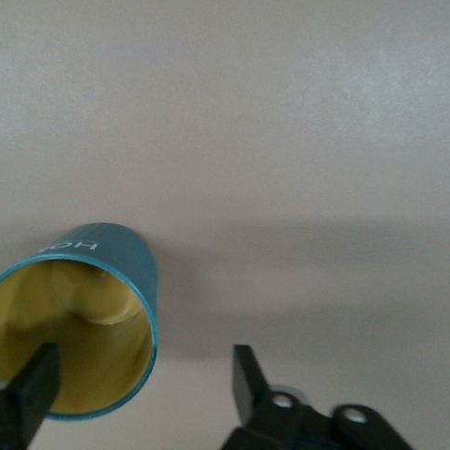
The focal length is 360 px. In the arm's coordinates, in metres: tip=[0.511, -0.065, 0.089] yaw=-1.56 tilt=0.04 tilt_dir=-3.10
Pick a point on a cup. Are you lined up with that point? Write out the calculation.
Cup: pixel (72, 323)
Where the gripper would land: (150, 348)
Gap right in the image ~ -0.058 m
Gap up in the image ~ -0.020 m, after correcting for the viewing angle (in raw pixels, the point is above the landing spot)
Image right, in the arm's axes = (cos(yaw), sin(yaw)) = (cos(-1.56), sin(-1.56)) = (0.011, -1.000)
Image up, in the arm's axes = (-sin(yaw), cos(yaw)) = (1.000, 0.011)
Move = gap right * image right + gap up * image up = -0.058 * (0.011, -1.000) + (-0.020) * (1.000, 0.011) = (-0.021, 0.058) m
New position = tip + move = (0.511, -0.065) + (-0.021, 0.058) = (0.490, -0.007) m
Length of the move = sqrt((-0.021)**2 + 0.058**2) = 0.062 m
Lined up (within 0.02 m)? 0.062 >= 0.02, so no
